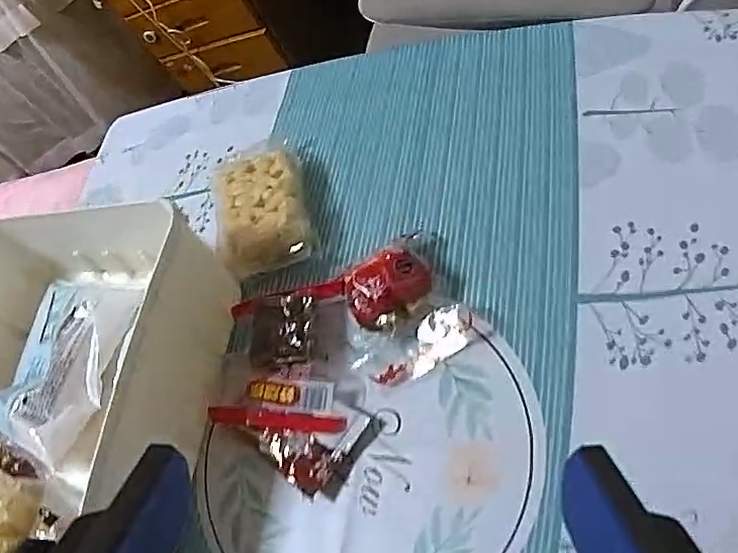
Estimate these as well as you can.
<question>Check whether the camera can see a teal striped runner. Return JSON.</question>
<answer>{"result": true}</answer>
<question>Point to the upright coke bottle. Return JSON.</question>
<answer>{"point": null}</answer>
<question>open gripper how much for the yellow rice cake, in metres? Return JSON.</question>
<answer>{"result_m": 0.062}</answer>
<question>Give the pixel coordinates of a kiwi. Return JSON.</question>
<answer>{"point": null}</answer>
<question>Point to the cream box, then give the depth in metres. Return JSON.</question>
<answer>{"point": [180, 240], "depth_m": 0.337}</answer>
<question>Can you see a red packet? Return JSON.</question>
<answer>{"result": true}</answer>
